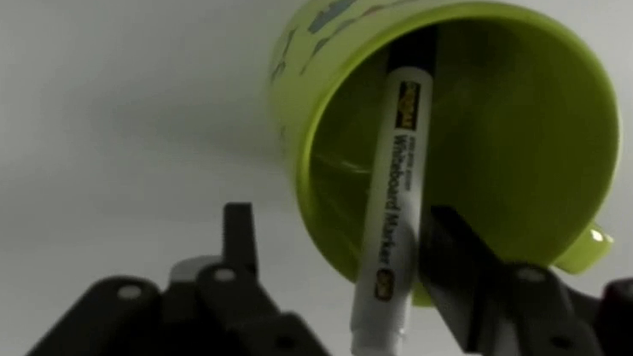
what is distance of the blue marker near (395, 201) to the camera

Along the camera's viewing axis, the blue marker near (395, 201) is 7.1 inches out.

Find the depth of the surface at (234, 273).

Measured from the camera, the surface at (234, 273) is 4.9 inches away.

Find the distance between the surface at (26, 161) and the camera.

From the look of it, the surface at (26, 161) is 9.6 inches from the camera.

